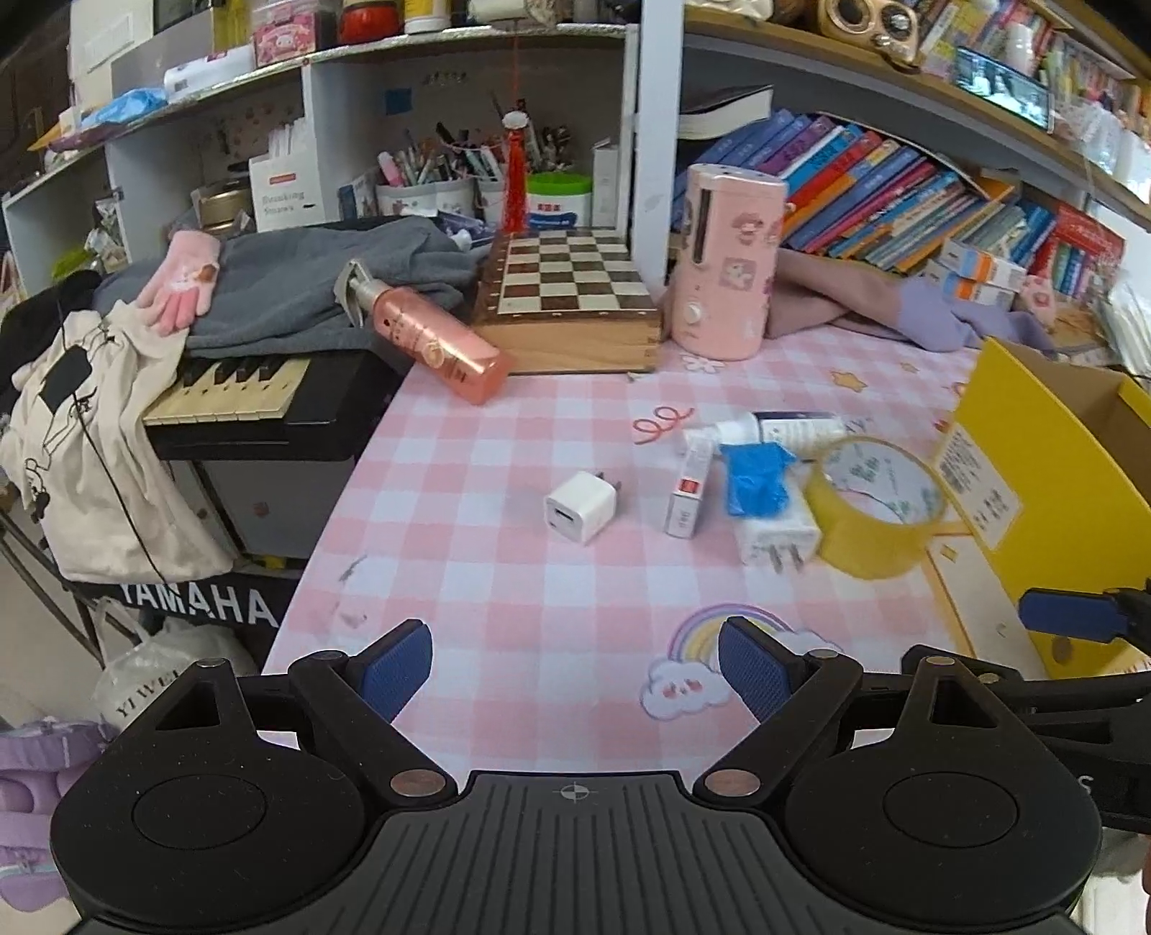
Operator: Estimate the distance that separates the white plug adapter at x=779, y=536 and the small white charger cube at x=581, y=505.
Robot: 10.5 centimetres.
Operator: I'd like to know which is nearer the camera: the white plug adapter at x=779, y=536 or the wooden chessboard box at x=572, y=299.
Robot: The white plug adapter.
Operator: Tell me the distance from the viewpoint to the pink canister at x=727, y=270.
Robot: 39.0 centimetres.
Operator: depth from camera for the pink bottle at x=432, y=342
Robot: 35.7 centimetres.
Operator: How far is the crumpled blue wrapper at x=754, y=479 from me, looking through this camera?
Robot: 26.1 centimetres.
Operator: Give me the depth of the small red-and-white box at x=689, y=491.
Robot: 27.7 centimetres.
